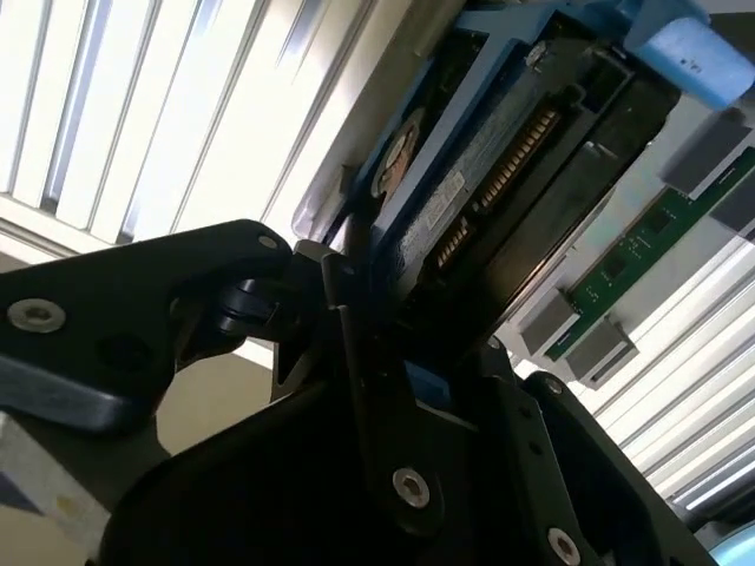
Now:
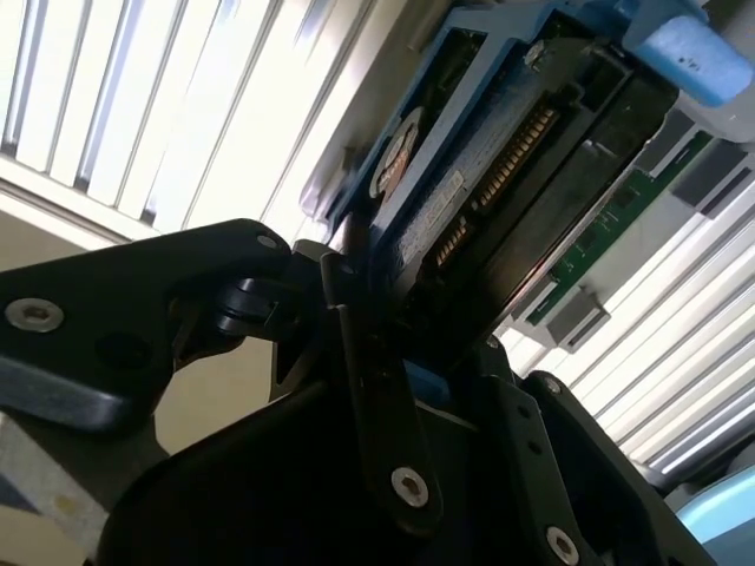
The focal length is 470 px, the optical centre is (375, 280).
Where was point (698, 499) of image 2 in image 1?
[728, 542]
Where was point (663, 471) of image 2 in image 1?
[688, 506]
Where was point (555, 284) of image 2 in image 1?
[577, 316]
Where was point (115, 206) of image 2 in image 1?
[87, 229]
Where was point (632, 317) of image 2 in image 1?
[658, 348]
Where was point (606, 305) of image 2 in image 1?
[632, 335]
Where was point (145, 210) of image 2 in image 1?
[122, 233]
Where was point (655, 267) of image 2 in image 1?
[686, 294]
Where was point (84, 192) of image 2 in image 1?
[52, 214]
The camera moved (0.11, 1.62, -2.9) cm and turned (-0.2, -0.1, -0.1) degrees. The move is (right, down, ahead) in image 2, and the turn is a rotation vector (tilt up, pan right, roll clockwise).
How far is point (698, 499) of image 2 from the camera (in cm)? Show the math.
Same point in image 1: (728, 542)
Lens distortion: small
Corrected for the turn = (728, 542) rotated by (0.2, 0.1, 0.1) degrees = (728, 541)
Parallax in y = 541 - 499 = 42 px
Pixels from centre = 541 - 280 = 261 px
Depth = (focal length * move down - pixels from centre * move ahead) / parallax = (470 * 1.62 - 261 * (-2.9)) / 42 = (761.4 - (-756.9)) / 42 = 1518.3 / 42 = 36.1 cm
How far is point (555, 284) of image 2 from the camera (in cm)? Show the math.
Same point in image 1: (577, 316)
Lens distortion: small
Corrected for the turn = (577, 316) rotated by (0.2, 0.1, 0.1) degrees = (578, 315)
Parallax in y = 315 - 284 = 31 px
Pixels from centre = 315 - 280 = 35 px
Depth = (focal length * move down - pixels from centre * move ahead) / parallax = (470 * 1.62 - 35 * (-2.9)) / 31 = (761.4 - (-101.5)) / 31 = 862.9 / 31 = 27.8 cm
